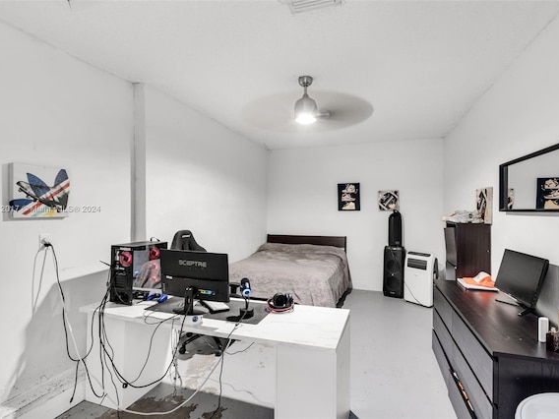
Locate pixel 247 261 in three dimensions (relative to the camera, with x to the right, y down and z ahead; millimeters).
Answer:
(-475, 780, 4301)

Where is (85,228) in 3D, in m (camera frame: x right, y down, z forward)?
(-1.55, 0.15, 2.33)

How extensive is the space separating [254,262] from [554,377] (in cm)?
338

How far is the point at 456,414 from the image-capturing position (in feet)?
6.19

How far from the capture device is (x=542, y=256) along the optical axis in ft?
5.80

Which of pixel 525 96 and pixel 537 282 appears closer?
pixel 537 282

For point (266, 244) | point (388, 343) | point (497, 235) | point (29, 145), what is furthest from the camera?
point (266, 244)

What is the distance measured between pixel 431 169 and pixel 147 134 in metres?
4.20

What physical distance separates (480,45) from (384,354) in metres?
2.71

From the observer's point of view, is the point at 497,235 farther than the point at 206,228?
No

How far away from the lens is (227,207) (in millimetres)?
4202

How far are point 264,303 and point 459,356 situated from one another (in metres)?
1.36

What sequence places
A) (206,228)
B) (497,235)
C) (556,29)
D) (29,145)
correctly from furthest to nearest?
(206,228)
(497,235)
(29,145)
(556,29)

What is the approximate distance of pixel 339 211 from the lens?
5.14 m

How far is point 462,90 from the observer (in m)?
2.78

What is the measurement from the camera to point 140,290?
2.17 metres

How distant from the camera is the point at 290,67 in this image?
2371 millimetres

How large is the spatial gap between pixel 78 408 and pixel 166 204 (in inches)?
70.0

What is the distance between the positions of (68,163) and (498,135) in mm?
3554

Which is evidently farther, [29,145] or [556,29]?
[29,145]

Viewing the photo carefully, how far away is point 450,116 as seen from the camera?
138 inches

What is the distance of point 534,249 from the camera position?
186cm

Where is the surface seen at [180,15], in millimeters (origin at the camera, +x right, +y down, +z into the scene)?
(-609, -1203, 1782)
